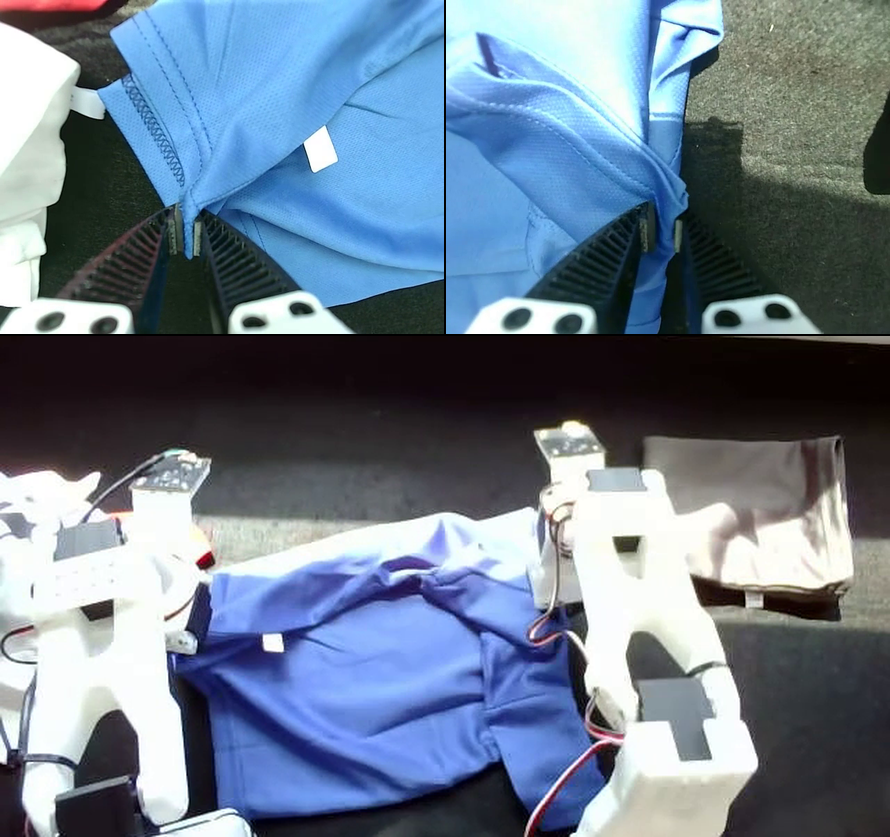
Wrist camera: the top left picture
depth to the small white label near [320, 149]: 15.3 centimetres
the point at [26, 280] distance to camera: 17.6 centimetres
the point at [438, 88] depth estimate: 15.2 centimetres
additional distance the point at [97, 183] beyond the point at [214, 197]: 3.8 centimetres
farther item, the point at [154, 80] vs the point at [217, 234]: The point at [154, 80]
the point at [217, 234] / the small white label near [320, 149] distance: 7.1 centimetres
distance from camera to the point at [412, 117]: 15.7 centimetres
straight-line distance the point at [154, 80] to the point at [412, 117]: 12.6 centimetres
